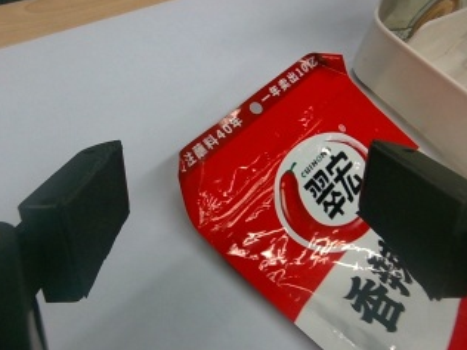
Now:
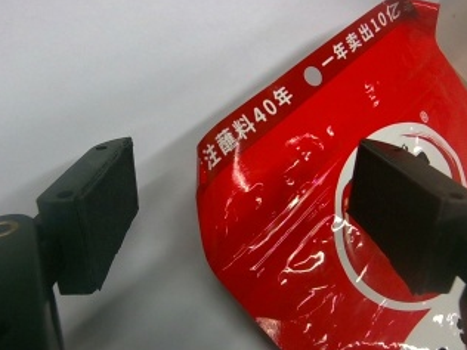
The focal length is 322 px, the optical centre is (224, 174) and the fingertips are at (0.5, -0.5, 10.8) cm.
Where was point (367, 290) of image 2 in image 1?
[298, 237]
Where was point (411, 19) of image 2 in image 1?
[325, 66]
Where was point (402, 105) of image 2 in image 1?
[323, 121]
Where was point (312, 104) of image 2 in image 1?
[256, 125]
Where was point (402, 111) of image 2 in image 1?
[324, 125]
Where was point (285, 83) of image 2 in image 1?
[237, 113]
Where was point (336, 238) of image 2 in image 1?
[275, 205]
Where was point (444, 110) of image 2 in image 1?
[357, 122]
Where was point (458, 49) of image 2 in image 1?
[374, 80]
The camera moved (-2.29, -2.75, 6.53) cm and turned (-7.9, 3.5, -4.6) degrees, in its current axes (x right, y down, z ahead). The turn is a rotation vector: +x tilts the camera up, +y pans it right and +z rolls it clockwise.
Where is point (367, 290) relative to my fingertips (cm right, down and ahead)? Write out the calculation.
Match in image 1: (298, 237)
Lens distortion: small
Corrected for the turn = (298, 237) rotated by (7.9, -3.5, 4.6) degrees = (273, 196)
Parallax in x = 273 - 367 = -94 px
Pixels from centre = 273 - 224 = 49 px
Depth = (focal length · move right - pixels from centre · move ahead) / parallax = (322 · (-2.29) - 49 · 6.53) / (-94) = (-737.38 - 319.97) / (-94) = -1057.35 / (-94) = 11.2 cm
Right of the camera = (x - centre x) · depth / focal length = (367 - 224) · 11.2 / 322 = 5.0 cm
Down from the camera = (y - centre y) · depth / focal length = (290 - 174) · 11.2 / 322 = 4.0 cm
From the fingertips = (right, down, depth) - fingertips = (5.0, 4.0, 11.2) - (0.5, -0.5, 10.8) = (4.5, 4.5, 0.4) cm
Would the fingertips close on that exact spot? no
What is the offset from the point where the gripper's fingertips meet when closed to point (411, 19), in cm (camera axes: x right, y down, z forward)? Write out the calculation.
Match in image 1: (325, 66)
Lens distortion: small
Corrected for the turn = (325, 66) rotated by (7.9, -3.5, 4.6) degrees = (319, 25)
Parallax in x = 319 - 411 = -92 px
Pixels from centre = 319 - 224 = 95 px
Depth = (focal length · move right - pixels from centre · move ahead) / parallax = (322 · (-2.29) - 95 · 6.53) / (-92) = (-737.38 - 620.35) / (-92) = -1357.73 / (-92) = 14.8 cm
Right of the camera = (x - centre x) · depth / focal length = (411 - 224) · 14.8 / 322 = 8.6 cm
Down from the camera = (y - centre y) · depth / focal length = (19 - 174) · 14.8 / 322 = -7.1 cm
From the fingertips = (right, down, depth) - fingertips = (8.6, -7.1, 14.8) - (0.5, -0.5, 10.8) = (8.1, -6.6, 4.0) cm
Would the fingertips close on that exact spot? no
